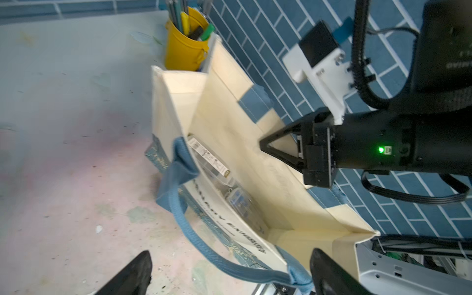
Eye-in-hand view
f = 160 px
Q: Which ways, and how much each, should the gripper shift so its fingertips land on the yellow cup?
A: Left: 10.2 cm, up: 11.2 cm, forward: 36.6 cm.
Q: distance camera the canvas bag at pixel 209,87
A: 24.4 cm.
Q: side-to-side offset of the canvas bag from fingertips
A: Left: 3.3 cm.
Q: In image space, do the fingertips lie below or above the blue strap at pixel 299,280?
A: Above.
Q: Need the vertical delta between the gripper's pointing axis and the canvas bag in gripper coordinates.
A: Up: 6.3 cm.
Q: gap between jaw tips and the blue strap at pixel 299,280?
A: 3.7 cm.
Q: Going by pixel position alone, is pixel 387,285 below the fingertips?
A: Yes.
